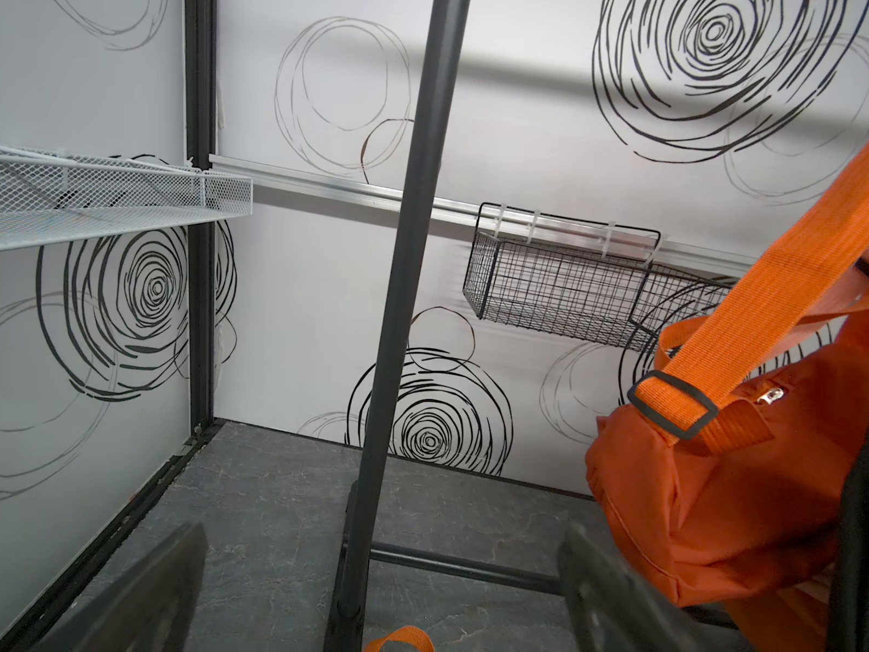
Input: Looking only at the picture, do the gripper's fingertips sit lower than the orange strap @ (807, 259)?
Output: Yes.
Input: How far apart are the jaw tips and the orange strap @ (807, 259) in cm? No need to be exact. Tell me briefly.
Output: Estimated at 31cm.
